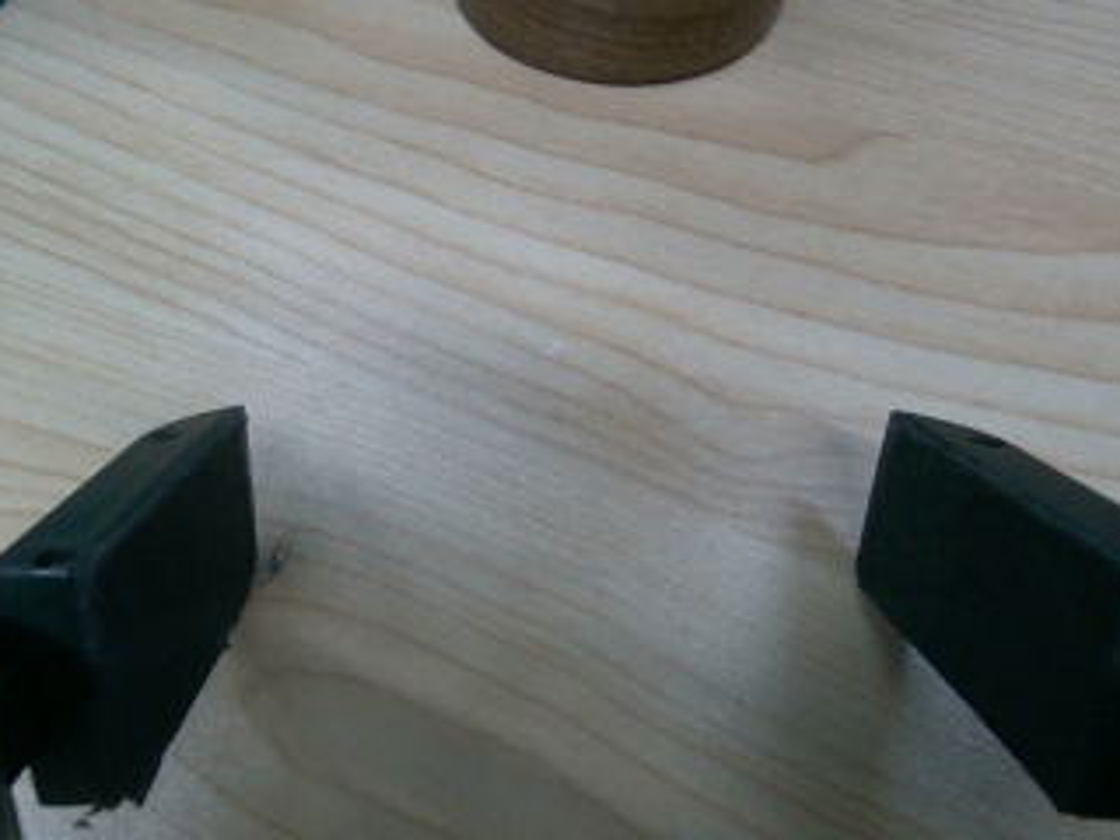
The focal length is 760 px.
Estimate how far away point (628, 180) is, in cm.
13.2
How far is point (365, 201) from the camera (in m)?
0.130
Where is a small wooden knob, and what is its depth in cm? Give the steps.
Location: (621, 43)
Edge pixels: (495, 42), (754, 42)
Size in the image = 754 - 495 = 259 px
Real size ~ 4.9 cm
Depth = focal length * real size / size in the image = 760 * 4.9 / 259 = 14.4 cm
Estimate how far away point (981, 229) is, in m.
0.127
